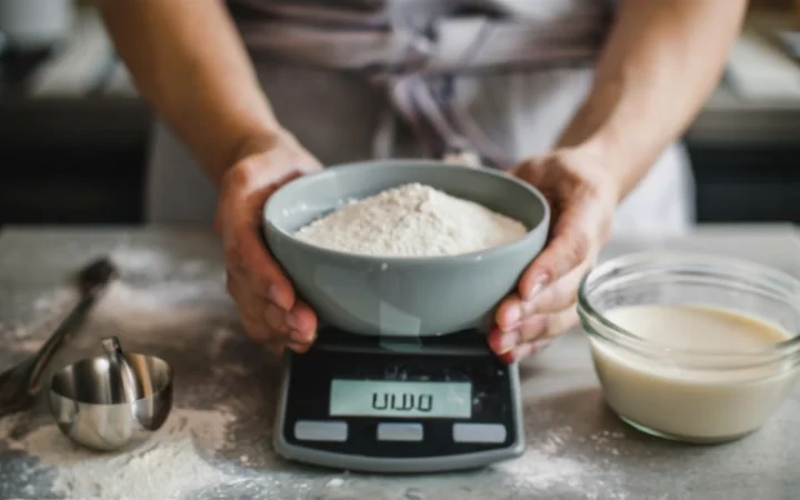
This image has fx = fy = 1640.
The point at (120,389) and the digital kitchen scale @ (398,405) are 16.9 centimeters apart.
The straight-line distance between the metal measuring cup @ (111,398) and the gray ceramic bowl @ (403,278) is 20.1 centimeters.
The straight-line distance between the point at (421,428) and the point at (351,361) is 6.5 centimeters.
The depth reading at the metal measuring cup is 97.7 centimeters.
